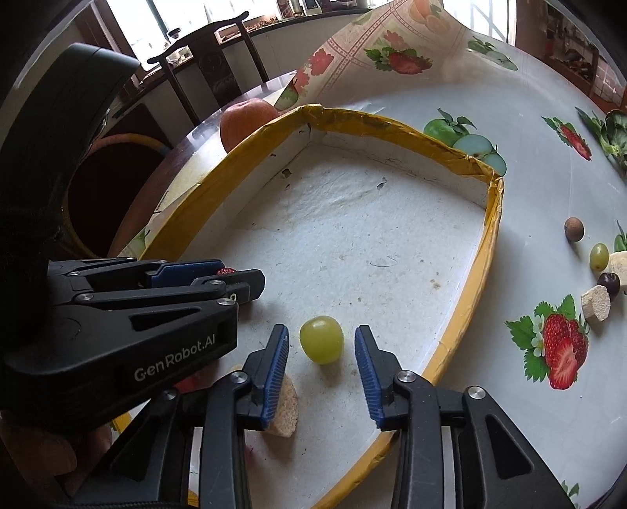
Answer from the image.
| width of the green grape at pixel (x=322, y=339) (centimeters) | 2.3 |
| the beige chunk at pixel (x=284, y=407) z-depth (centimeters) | 10.6 |
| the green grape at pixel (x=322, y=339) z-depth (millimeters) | 119 |
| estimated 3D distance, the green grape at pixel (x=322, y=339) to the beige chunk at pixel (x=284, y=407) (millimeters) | 41 |
